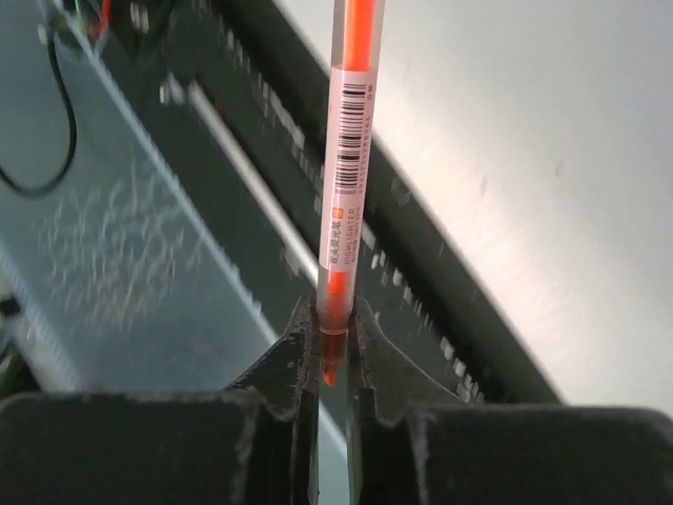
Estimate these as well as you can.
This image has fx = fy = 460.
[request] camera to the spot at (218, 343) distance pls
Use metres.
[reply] 0.391 metres
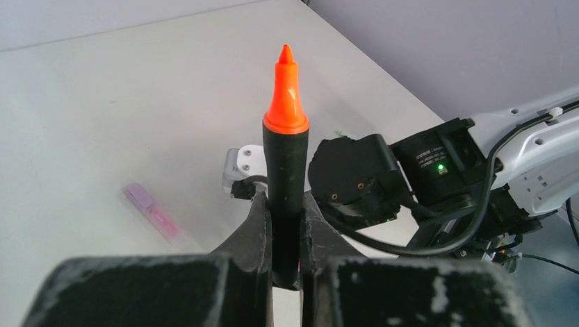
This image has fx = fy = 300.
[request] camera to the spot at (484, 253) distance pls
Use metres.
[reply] 0.567 metres
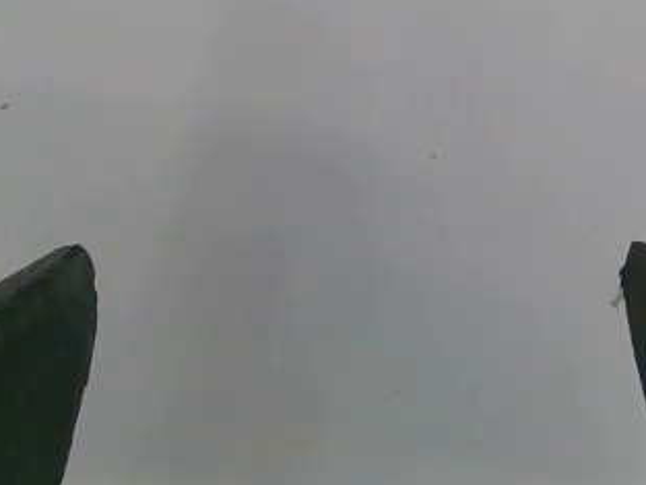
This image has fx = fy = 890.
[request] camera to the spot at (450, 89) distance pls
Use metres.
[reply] 0.282 metres
